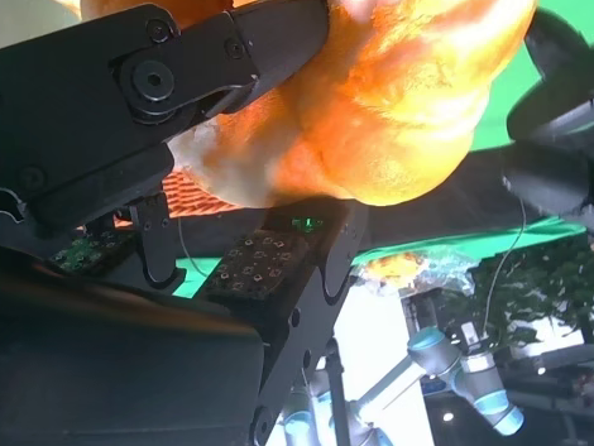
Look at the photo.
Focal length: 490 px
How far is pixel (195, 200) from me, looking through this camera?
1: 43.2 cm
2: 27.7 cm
1
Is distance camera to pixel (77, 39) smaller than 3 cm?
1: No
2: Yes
1
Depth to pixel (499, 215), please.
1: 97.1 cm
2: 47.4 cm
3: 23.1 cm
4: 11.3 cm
1
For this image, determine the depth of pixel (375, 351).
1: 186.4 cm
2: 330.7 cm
1
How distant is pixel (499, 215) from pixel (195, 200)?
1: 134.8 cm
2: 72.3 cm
2
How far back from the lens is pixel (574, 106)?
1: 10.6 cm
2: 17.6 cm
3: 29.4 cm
2
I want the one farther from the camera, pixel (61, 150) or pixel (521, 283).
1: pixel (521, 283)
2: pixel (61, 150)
1
